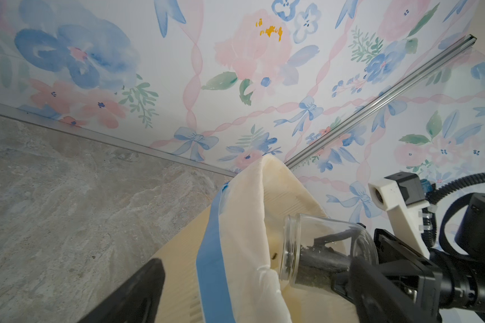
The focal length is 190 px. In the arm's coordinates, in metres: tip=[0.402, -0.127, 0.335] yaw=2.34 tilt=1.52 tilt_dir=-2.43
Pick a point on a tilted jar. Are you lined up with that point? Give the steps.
Tilted jar: pixel (321, 249)
Where the gripper would land if it went straight down: below the picture
Gap right in the picture ~ 0.131 m
Gap up in the picture ~ 0.082 m
Picture right, in the arm's axes = (cos(yaw), sin(yaw)) = (cos(2.34), sin(2.34)) = (-0.696, 0.718)
Picture up, in the arm's axes = (-sin(yaw), cos(yaw)) = (-0.718, -0.696)
Move = gap right * picture right + gap up * picture up = 0.131 * (-0.696, 0.718) + 0.082 * (-0.718, -0.696) = (-0.150, 0.037) m
New position = tip + move = (0.402, -0.127) + (-0.150, 0.037) = (0.252, -0.090) m
Distance to move = sqrt((-0.150)**2 + 0.037**2) = 0.154 m
Lined up (within 0.02 m)? 0.154 >= 0.02, so no
